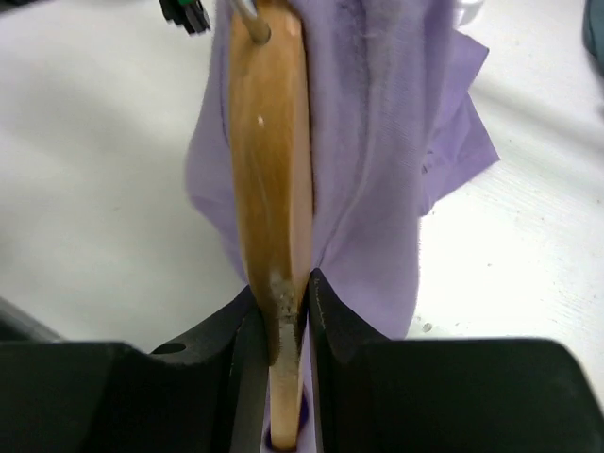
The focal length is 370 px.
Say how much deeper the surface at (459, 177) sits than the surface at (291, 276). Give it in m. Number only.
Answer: 0.260
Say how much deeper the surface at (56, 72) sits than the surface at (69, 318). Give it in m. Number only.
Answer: 0.072
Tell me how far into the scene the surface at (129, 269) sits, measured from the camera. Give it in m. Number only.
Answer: 0.343
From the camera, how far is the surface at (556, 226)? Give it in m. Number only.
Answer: 0.355
